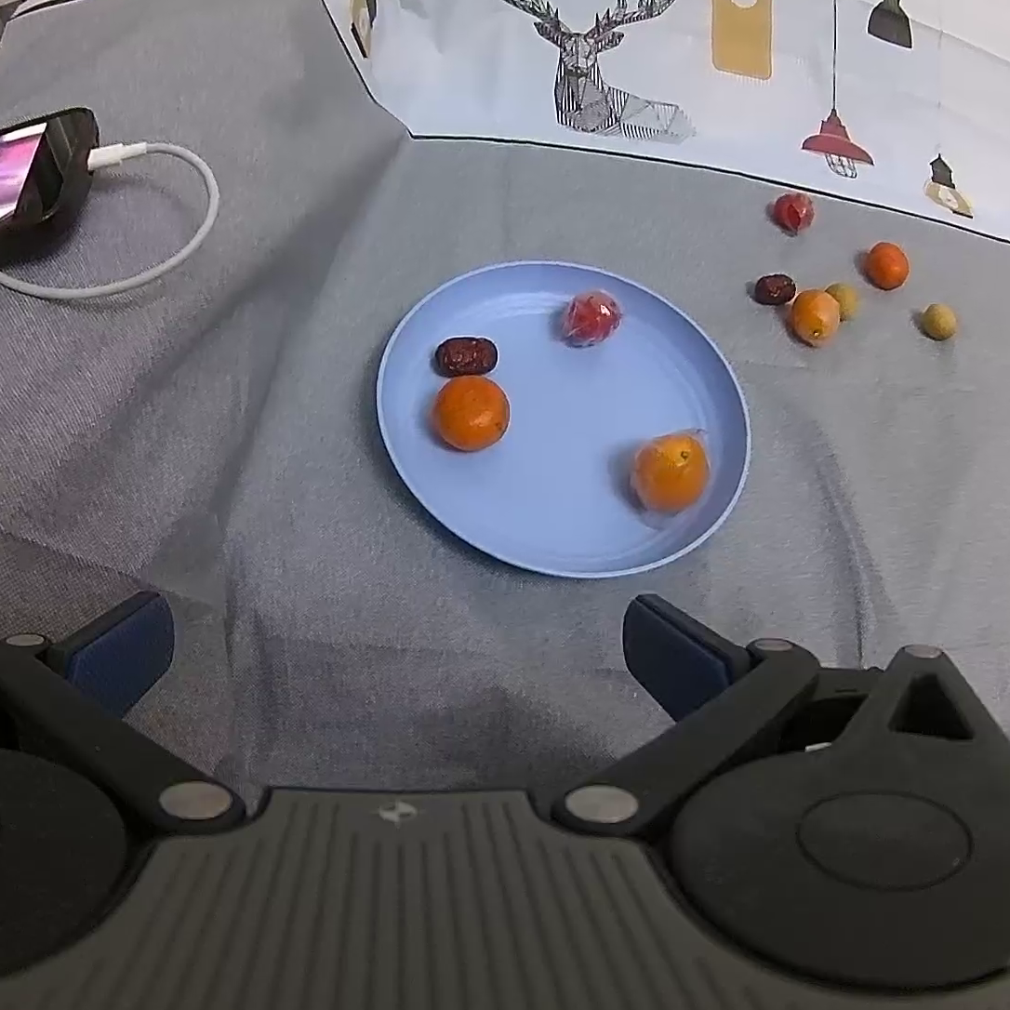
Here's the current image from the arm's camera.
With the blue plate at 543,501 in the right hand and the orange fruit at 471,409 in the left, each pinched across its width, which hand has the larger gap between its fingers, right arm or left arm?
right arm
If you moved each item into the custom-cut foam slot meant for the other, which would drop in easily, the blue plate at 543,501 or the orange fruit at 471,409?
the orange fruit
